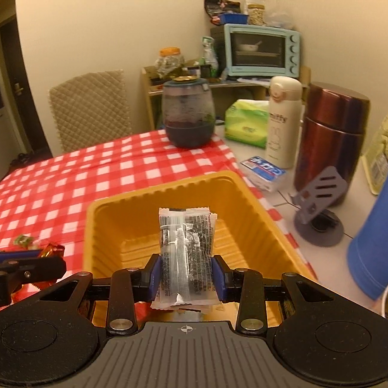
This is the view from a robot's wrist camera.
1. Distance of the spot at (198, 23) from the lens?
1.07 m
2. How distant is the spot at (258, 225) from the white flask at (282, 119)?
0.24 m
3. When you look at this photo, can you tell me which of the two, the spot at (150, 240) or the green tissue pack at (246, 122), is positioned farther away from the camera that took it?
the green tissue pack at (246, 122)
